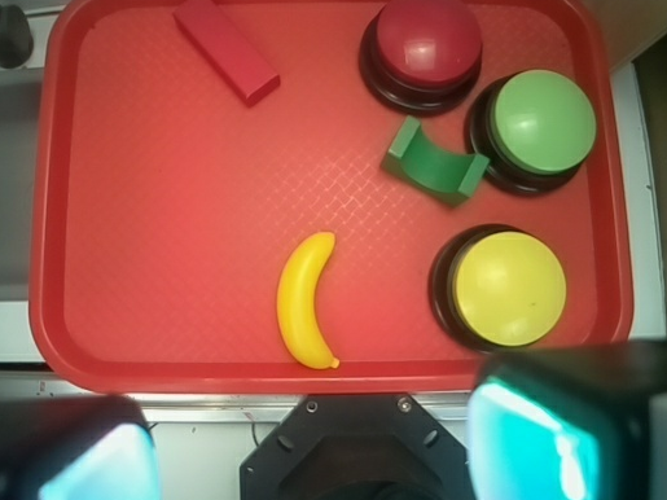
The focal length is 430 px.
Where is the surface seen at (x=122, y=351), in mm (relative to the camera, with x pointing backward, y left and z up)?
(-280, 144, -69)

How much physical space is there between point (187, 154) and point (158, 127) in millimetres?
30

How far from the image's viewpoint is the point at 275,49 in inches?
12.26

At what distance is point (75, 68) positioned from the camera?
0.30 metres

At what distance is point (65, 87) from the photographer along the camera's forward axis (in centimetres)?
29.6

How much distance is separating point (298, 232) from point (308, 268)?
0.03m

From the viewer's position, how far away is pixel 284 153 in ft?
0.99

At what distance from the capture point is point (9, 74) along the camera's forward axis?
306 mm

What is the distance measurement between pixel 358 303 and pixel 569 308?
0.15 m

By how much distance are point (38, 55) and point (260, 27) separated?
6.87 inches

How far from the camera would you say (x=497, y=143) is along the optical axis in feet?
0.93

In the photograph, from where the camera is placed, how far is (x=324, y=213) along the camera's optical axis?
0.30 metres

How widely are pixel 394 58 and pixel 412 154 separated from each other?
0.218ft

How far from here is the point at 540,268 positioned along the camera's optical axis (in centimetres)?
26.4

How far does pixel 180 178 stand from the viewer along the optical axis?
298 mm

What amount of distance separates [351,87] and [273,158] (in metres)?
0.08

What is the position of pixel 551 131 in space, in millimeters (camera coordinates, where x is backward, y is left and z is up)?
(-274, -139, 76)

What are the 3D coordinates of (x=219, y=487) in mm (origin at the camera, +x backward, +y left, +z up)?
(-277, 77, -162)
